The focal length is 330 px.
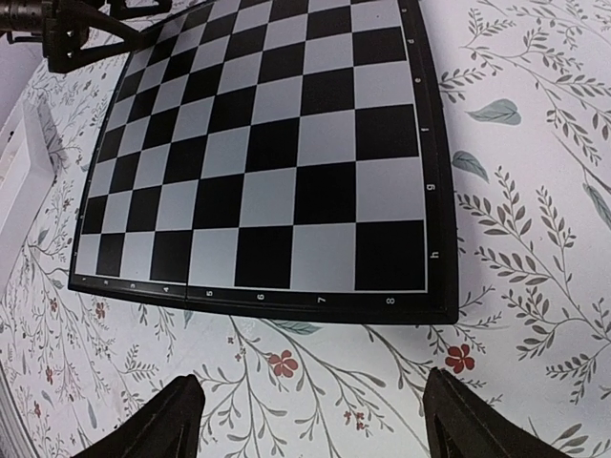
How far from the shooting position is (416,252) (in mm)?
137

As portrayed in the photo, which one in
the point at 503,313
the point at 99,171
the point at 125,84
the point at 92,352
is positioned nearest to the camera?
the point at 503,313

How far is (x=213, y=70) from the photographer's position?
21.4 cm

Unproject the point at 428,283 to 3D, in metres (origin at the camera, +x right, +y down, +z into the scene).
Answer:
(0.052, 0.024, 0.132)

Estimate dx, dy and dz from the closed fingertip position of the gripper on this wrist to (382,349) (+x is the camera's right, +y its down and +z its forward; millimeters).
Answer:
(35, 7, 55)

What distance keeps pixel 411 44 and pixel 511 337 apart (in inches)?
6.60

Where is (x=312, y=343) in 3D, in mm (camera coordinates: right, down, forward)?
(3, 60, 160)

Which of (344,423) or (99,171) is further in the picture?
(99,171)

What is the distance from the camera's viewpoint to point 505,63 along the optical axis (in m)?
0.160

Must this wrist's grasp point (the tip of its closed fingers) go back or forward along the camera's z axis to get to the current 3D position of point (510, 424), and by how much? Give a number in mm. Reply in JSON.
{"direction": "back", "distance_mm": 36}

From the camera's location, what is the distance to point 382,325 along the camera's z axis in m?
0.151

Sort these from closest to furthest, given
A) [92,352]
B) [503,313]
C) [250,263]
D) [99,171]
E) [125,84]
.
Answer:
1. [503,313]
2. [250,263]
3. [92,352]
4. [99,171]
5. [125,84]

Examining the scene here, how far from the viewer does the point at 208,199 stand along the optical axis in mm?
184

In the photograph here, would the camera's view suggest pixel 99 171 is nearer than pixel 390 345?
No

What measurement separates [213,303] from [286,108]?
11.7 cm

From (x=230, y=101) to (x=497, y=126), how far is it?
0.164 meters

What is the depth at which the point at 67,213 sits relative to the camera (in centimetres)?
26.9

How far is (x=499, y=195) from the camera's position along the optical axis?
0.479 ft

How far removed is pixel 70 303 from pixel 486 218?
1.073 ft

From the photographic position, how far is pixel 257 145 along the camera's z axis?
0.181m

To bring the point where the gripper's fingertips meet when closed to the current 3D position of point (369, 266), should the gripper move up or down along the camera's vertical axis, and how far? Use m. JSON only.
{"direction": "up", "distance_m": 0.035}

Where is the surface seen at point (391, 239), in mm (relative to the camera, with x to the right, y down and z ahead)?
(38, 5, 143)

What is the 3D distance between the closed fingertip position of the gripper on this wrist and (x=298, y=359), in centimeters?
6.9

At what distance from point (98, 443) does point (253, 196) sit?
5.47 inches

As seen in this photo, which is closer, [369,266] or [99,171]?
[369,266]

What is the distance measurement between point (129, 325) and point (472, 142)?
0.827 feet

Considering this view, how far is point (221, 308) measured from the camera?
0.538 ft
